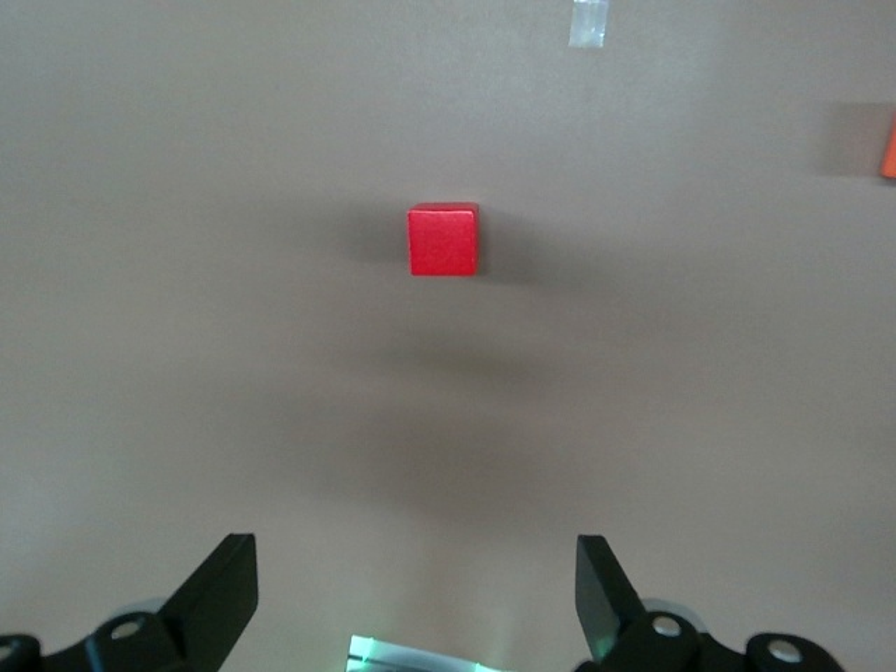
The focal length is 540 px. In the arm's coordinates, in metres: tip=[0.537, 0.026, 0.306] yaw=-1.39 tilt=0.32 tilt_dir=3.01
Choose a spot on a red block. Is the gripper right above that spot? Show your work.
Red block: pixel (443, 230)
Where the gripper would land: (476, 274)
Offset right in the image: about -0.022 m
Offset up in the image: about 0.045 m
Image right, in the arm's axes = (cos(yaw), sin(yaw)) = (cos(-1.39), sin(-1.39)) = (0.180, -0.984)
Image up, in the arm's axes = (-sin(yaw), cos(yaw)) = (0.984, 0.180)
Move = offset right * image right + offset up * image up = -0.022 * (0.180, -0.984) + 0.045 * (0.984, 0.180) = (0.040, 0.030) m
Target = tip + move = (0.537, 0.026) + (0.040, 0.030) = (0.577, 0.056) m
Length of the move = sqrt(0.040^2 + 0.030^2) = 0.050 m
Lined up (within 0.02 m)? 0.050 >= 0.02, so no
